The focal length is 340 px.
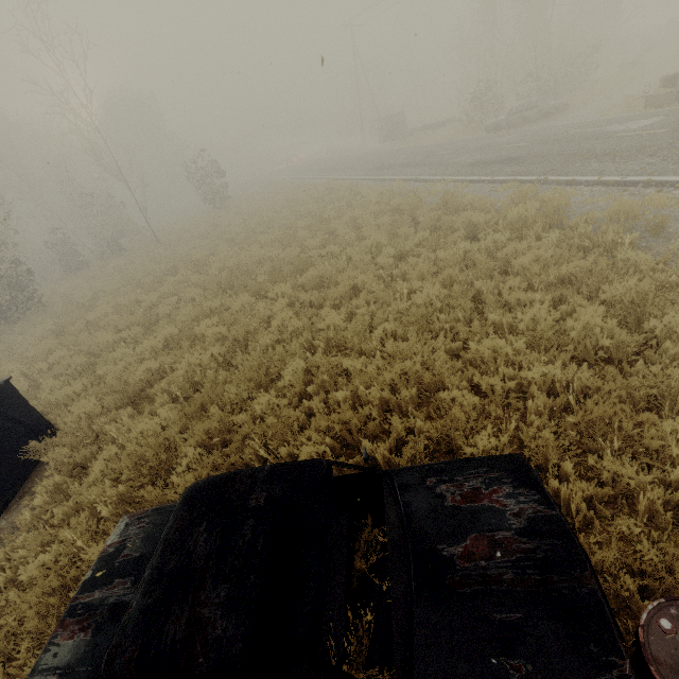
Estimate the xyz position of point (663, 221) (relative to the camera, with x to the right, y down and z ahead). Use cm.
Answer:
(571, -208, 598)

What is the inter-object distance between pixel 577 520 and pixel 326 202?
17348mm

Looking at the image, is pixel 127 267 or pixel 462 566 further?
pixel 127 267

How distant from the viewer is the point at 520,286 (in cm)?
586

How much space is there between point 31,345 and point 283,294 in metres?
10.2

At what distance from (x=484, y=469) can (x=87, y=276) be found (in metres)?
25.3

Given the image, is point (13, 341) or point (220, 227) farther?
point (220, 227)

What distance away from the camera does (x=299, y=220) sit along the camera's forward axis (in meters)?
16.1

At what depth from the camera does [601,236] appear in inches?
251

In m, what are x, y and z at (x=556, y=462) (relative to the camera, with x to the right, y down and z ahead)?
(2.08, 1.17, 3.25)

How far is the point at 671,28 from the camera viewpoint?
3191 centimetres

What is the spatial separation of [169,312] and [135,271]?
9323mm

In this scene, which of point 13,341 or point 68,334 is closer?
point 68,334

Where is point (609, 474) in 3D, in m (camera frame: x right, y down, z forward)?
(2.39, 1.20, 3.01)

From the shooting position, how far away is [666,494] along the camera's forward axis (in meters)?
2.80

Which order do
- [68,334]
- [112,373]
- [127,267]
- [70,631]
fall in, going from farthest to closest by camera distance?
[127,267], [68,334], [112,373], [70,631]

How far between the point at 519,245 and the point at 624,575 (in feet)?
18.7

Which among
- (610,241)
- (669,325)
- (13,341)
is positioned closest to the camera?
(669,325)

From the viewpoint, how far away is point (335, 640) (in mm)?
2441

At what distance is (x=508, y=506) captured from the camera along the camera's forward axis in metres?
2.50

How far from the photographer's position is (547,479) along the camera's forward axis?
3.47 metres

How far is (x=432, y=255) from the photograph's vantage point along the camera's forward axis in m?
8.18
